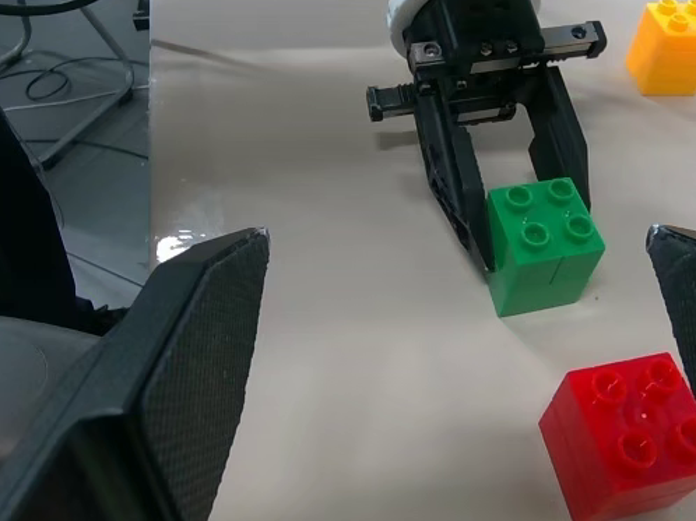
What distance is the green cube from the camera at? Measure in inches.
7.0 inches
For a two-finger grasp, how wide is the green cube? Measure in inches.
1.4 inches
